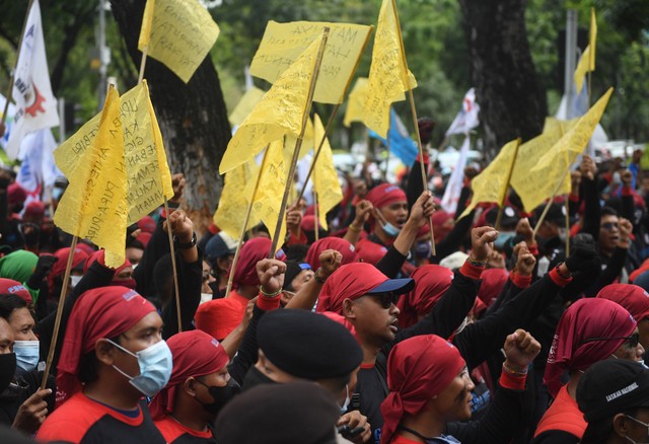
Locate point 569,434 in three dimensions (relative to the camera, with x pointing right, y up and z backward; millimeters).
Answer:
(1013, -879, -4102)

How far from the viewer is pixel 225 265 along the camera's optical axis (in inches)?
286

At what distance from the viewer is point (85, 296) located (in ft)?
12.8

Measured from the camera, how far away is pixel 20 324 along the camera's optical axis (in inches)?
191

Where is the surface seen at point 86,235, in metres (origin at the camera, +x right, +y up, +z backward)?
(-1.13, -0.06, -4.70)

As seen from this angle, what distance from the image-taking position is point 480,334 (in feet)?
17.0

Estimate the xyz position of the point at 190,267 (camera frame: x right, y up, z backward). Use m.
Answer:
(-0.73, -0.25, -5.39)

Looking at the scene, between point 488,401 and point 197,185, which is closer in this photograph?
point 488,401

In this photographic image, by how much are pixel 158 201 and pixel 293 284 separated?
957mm

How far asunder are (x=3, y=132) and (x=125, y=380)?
5.77 m

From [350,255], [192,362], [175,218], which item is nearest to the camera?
[192,362]

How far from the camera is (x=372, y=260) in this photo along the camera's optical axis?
6.79m

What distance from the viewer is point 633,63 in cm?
3884

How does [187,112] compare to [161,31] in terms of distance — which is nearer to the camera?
[161,31]

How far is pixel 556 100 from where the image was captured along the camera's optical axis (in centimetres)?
5281

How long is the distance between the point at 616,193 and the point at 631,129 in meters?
44.5

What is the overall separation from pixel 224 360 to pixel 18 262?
3346 mm

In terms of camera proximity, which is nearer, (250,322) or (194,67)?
(250,322)

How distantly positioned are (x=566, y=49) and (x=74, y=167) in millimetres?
9937

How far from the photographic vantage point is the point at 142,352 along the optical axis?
3787mm

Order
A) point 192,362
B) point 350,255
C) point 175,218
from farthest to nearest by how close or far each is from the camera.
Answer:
point 350,255 > point 175,218 > point 192,362

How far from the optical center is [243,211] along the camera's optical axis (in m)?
7.82

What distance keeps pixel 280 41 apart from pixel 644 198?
8860 millimetres
